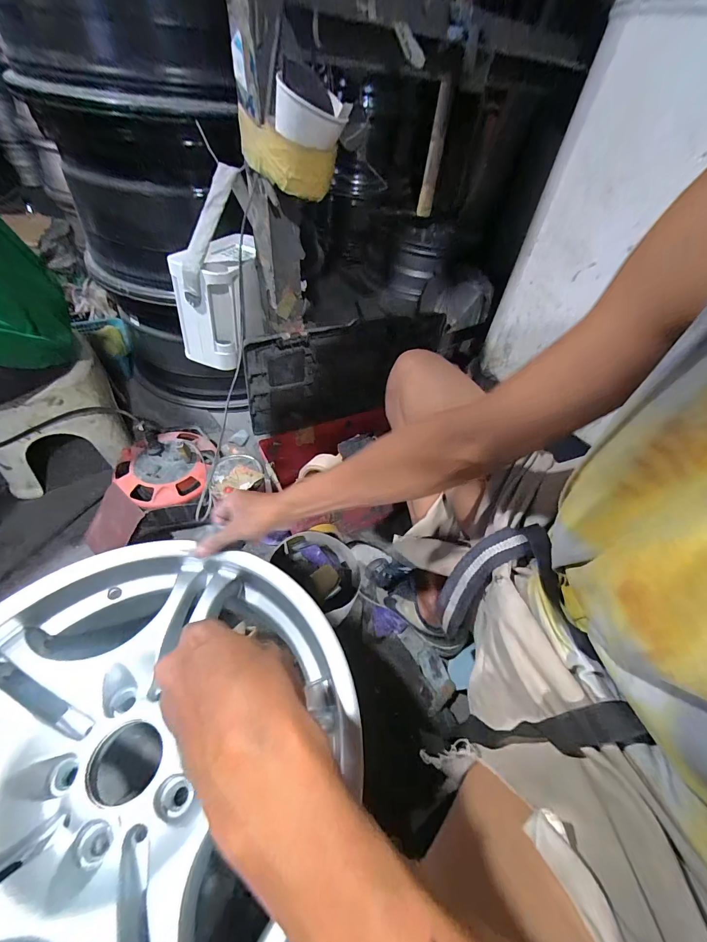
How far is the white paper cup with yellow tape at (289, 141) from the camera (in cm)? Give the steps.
Endpoints: (239, 104), (328, 192)
True size ≈ 14.5 cm
Size in the image = √((328 − 239)² + (192 − 104)²) = 125 px
Focal length ≈ 360 px
Distance = focal length × true size ÷ size in the image = 360 × 14.5 ÷ 125 = 41.8 cm
